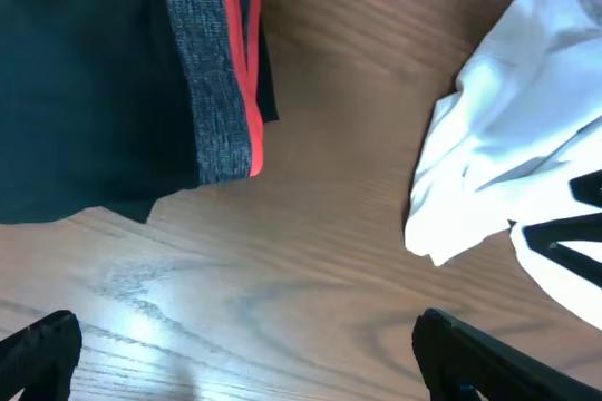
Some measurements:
Only counting the approach direction, the white cloth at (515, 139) is forward of the fingertip plane by 21.7cm.
The horizontal offset in the image from the tool tip to the white cloth is 22.1cm to the right.
